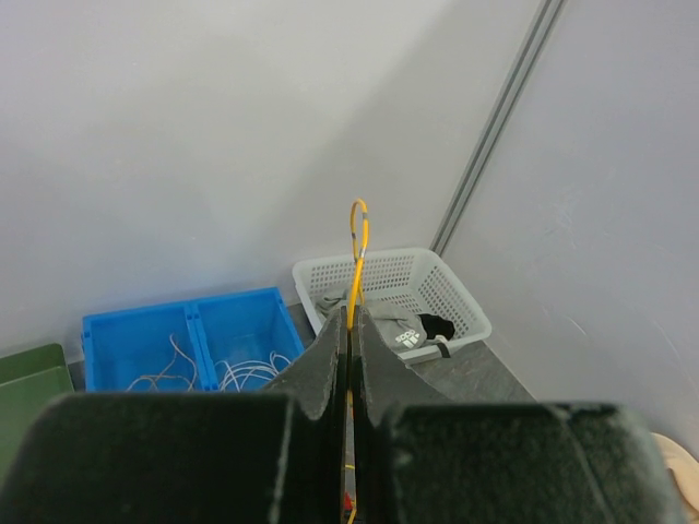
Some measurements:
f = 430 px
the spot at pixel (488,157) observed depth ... 91 cm.
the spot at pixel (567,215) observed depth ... 79 cm.
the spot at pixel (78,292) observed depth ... 65 cm.
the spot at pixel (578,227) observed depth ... 77 cm.
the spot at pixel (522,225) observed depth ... 87 cm.
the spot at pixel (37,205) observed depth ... 54 cm.
